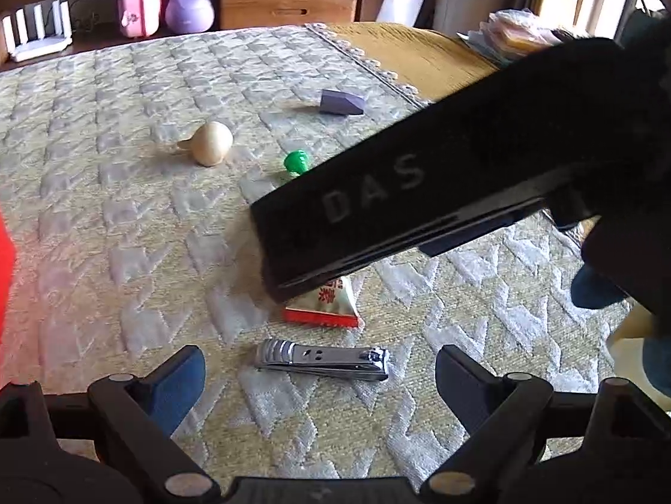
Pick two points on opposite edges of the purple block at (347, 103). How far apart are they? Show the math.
Physical size: about 3.5 cm
Edges: (321, 100), (364, 106)
Size in pixels = sqrt((364 - 321)^2 + (106 - 100)^2) = 43 px
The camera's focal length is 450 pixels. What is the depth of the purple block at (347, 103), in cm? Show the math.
Depth = focal length * physical size / size in pixels = 450 * 3.5 / 43 = 36.6 cm
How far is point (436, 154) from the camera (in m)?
0.080
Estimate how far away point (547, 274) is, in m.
0.244
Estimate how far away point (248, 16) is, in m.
1.423
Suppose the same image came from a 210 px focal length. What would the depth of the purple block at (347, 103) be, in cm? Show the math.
Depth = focal length * physical size / size in pixels = 210 * 3.5 / 43 = 17.1 cm
